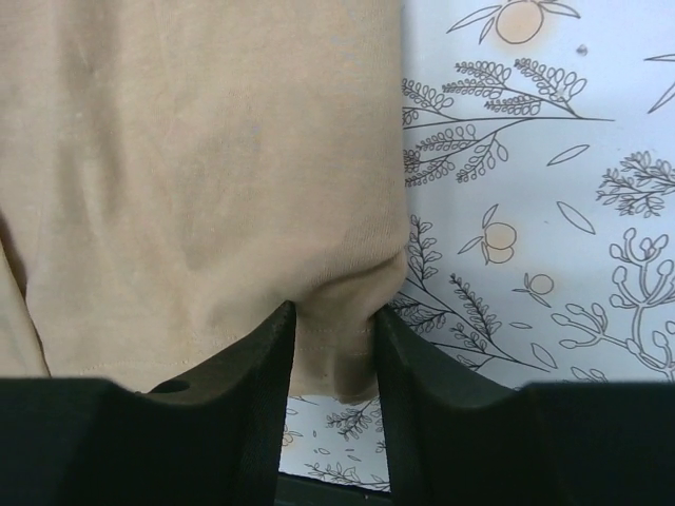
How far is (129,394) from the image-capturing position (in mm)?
41

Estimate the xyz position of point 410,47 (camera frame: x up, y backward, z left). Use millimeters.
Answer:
(62, -121, -21)

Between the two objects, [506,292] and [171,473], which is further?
[506,292]

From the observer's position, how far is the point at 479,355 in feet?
0.47

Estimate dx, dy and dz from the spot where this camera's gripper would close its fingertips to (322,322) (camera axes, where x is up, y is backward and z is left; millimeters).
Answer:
(-5, -5, 4)

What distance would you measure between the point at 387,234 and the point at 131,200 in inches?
4.34

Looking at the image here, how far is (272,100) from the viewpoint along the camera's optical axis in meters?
0.14

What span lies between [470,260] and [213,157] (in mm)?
97

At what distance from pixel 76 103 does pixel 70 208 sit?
0.153 feet

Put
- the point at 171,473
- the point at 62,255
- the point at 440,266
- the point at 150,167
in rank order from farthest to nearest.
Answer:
the point at 62,255, the point at 150,167, the point at 440,266, the point at 171,473

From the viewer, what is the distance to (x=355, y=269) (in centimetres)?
13.8

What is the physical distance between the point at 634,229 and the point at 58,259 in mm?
232

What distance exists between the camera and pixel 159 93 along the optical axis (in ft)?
0.50

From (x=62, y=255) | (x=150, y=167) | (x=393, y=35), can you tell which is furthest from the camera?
(x=62, y=255)

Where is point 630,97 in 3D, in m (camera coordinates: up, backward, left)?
(0.042, -0.108, -0.077)

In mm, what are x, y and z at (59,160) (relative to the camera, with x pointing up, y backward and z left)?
(42, -178, 121)

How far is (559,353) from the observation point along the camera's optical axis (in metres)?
0.14

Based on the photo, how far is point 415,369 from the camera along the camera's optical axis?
0.09 m

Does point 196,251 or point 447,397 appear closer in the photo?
point 447,397

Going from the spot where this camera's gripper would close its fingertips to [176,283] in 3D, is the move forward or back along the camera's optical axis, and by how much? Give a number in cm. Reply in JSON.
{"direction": "forward", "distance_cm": 2.9}

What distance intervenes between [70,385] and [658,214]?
0.14m

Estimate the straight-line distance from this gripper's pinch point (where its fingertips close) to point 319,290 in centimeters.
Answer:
0.9

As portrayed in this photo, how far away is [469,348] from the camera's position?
14.5 centimetres

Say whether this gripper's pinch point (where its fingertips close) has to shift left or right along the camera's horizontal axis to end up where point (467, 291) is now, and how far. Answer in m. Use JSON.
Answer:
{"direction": "right", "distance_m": 0.045}

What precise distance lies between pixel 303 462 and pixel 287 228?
11.3cm

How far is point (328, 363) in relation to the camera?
0.526 ft

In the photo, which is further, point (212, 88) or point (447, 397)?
point (212, 88)
